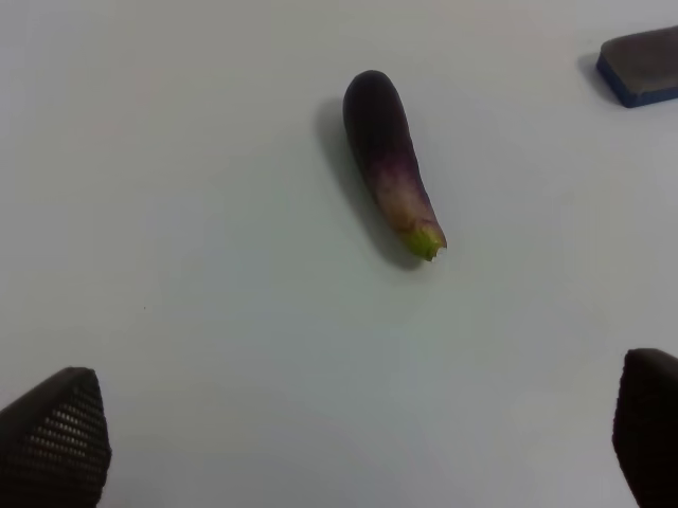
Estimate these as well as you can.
[request] What's the camera depth reading for the point at (515, 487)? Report lengths in inches.
[reply] 13.4 inches.
[request] Work out how far the eggplant at (390, 158) is from the camera's viewpoint. Report lengths in inches.
[reply] Maybe 16.4 inches.
[request] I'm wondering how far the eggplant at (390, 158) is from the point at (141, 439). Report lengths in inches.
[reply] I'd say 8.8 inches.
